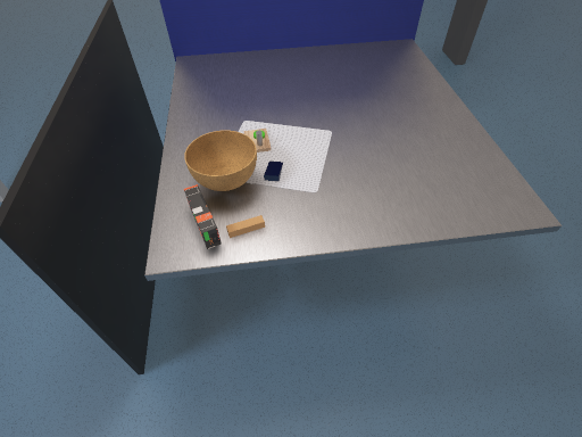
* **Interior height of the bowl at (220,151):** 10 centimetres
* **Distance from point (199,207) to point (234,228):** 11 centimetres
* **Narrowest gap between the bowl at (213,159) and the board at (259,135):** 6 centimetres
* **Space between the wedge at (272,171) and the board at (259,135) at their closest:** 5 centimetres
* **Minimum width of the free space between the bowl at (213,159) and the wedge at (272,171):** 4 centimetres
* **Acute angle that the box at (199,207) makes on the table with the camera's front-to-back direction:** 25°
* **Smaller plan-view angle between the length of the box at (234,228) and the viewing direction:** 69°
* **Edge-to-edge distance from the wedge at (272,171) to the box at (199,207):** 19 centimetres
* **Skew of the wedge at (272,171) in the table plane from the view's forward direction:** 8°
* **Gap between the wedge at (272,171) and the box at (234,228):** 16 centimetres
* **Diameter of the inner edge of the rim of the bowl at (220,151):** 19 centimetres
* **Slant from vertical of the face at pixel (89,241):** 0°
